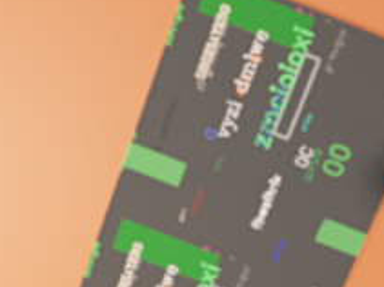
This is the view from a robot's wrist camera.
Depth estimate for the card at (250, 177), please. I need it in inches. 6.9 in
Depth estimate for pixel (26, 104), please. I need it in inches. 7.1 in
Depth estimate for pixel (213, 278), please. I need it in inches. 7.2 in
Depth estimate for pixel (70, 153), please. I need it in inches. 7.2 in
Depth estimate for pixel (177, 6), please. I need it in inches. 6.8 in
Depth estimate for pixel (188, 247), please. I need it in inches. 7.1 in
